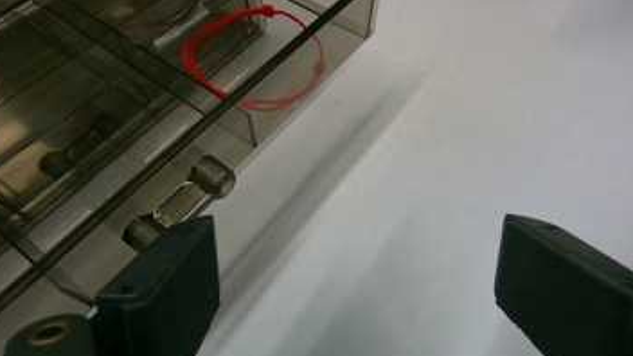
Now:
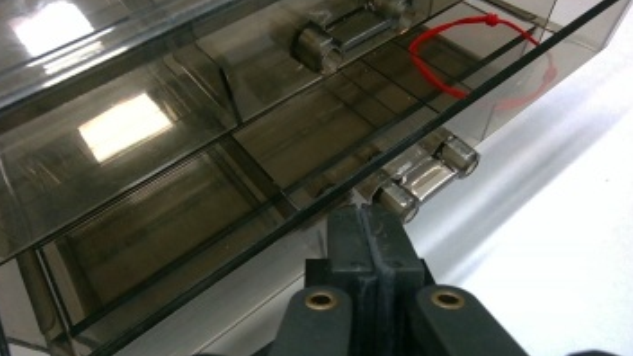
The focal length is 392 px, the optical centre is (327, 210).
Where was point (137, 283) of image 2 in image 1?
out of view
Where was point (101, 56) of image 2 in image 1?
out of view
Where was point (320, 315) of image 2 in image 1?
on the gripper
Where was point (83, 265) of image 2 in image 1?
out of view
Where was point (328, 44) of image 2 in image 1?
moved
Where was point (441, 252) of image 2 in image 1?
hidden
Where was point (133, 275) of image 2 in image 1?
out of view
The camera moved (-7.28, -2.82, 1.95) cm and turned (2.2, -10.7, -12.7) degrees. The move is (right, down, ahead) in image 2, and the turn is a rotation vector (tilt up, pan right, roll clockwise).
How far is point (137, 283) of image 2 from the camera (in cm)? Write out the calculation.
In image 1: out of view, so can't triangulate
Estimated depth ≈ 15.0 cm
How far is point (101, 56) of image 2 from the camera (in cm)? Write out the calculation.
In image 1: out of view, so can't triangulate
Estimated depth ≈ 7.4 cm
